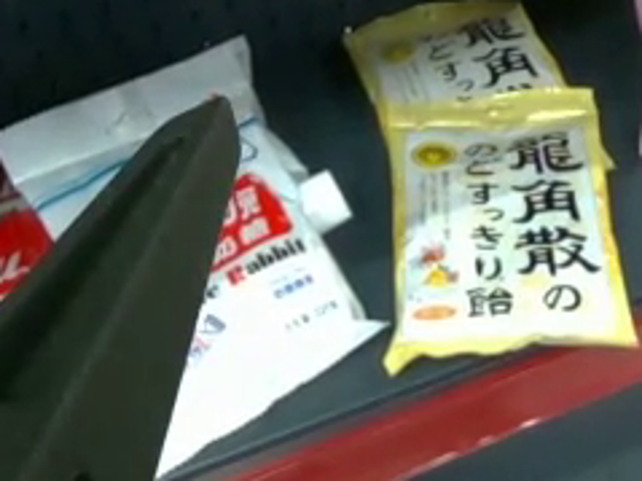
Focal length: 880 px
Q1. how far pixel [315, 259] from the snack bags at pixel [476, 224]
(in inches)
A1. ~3.6 inches

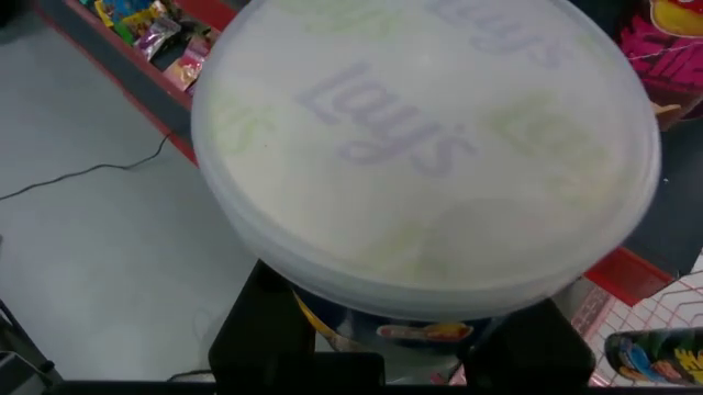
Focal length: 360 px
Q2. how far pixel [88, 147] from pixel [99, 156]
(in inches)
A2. ~3.0 inches

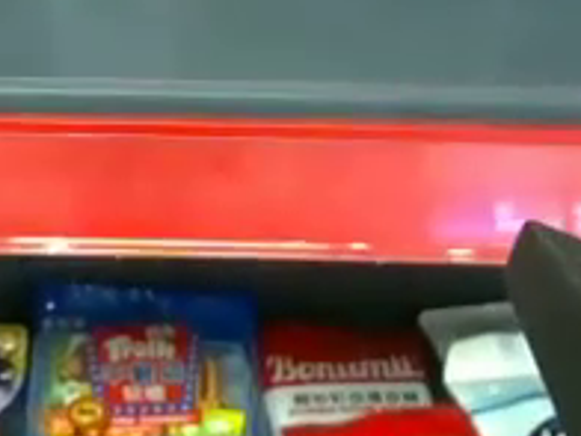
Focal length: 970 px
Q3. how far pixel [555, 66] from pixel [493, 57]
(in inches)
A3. ~0.7 inches

